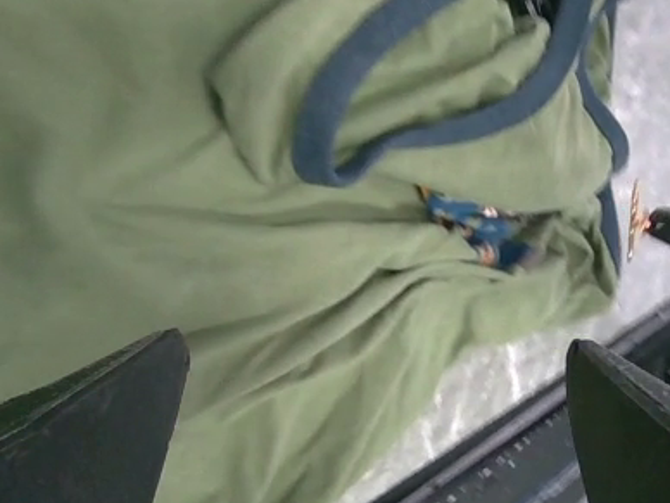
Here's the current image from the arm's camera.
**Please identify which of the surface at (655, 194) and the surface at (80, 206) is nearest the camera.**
surface at (80, 206)

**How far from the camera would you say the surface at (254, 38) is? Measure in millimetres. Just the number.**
240

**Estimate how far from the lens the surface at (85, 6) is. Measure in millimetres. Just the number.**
223

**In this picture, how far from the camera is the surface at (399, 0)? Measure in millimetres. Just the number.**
262

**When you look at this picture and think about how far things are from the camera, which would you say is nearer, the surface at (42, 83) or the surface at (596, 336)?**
surface at (42, 83)

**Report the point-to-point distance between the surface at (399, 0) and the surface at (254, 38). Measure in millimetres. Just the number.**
61

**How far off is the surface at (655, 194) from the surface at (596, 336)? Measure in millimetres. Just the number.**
132

